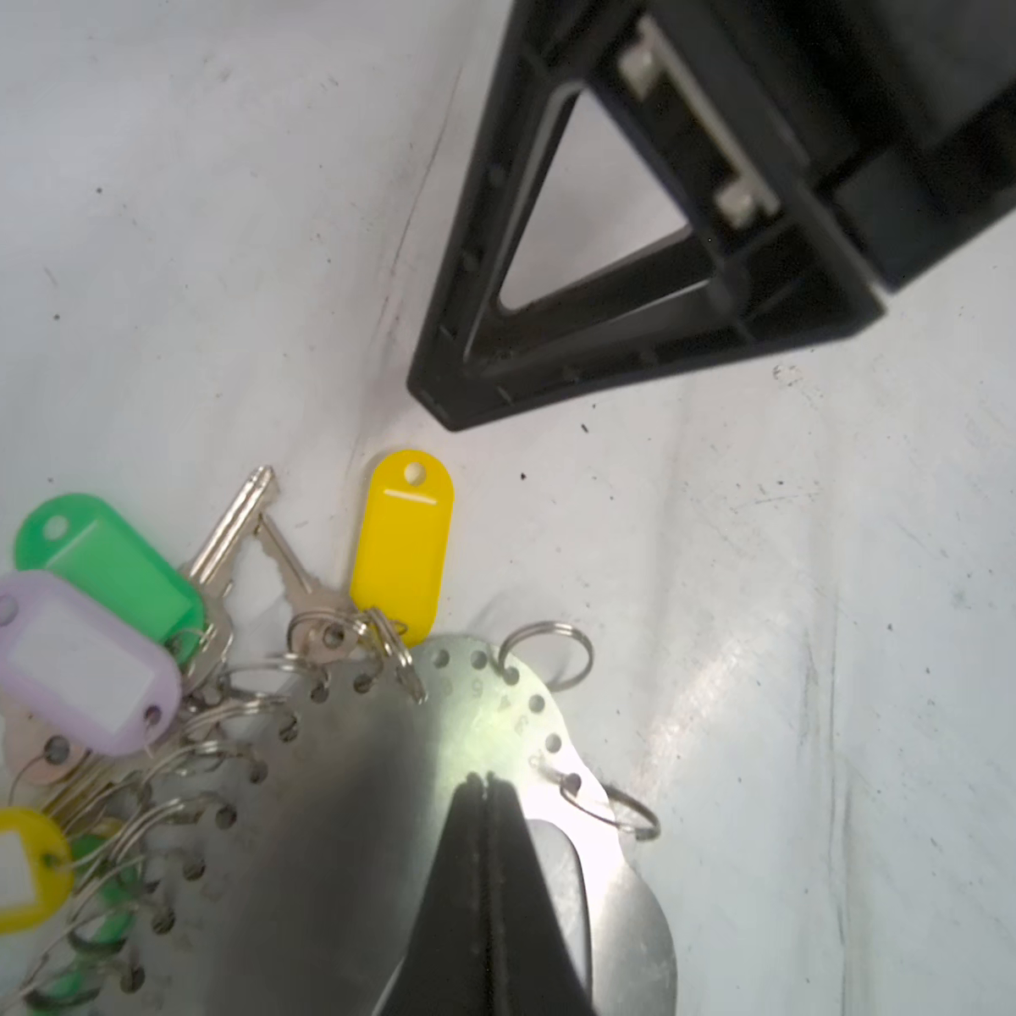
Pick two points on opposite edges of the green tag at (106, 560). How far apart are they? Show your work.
Actual span ≈ 4.6 cm
Edge pixels: (28, 515), (204, 617)
Span in pixels = √((204 - 28)² + (617 - 515)²) = 203 px
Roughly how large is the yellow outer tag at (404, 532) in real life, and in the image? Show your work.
Actual span ≈ 4.1 cm
Edge pixels: (389, 617), (420, 452)
Span in pixels = √((420 - 389)² + (617 - 452)²) = 168 px
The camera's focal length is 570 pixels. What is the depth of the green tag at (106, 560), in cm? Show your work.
Distance = focal length × actual span / span in pixels = 570 × 4.6 / 203 = 12.9 cm
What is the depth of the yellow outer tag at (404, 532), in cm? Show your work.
Distance = focal length × actual span / span in pixels = 570 × 4.1 / 168 = 13.9 cm
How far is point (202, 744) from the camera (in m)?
0.127
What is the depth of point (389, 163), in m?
0.181
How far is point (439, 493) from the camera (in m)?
0.151
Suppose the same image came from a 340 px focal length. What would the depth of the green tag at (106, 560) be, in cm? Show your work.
Distance = focal length × actual span / span in pixels = 340 × 4.6 / 203 = 7.7 cm
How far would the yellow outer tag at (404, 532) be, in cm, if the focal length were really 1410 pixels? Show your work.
Distance = focal length × actual span / span in pixels = 1410 × 4.1 / 168 = 34.4 cm
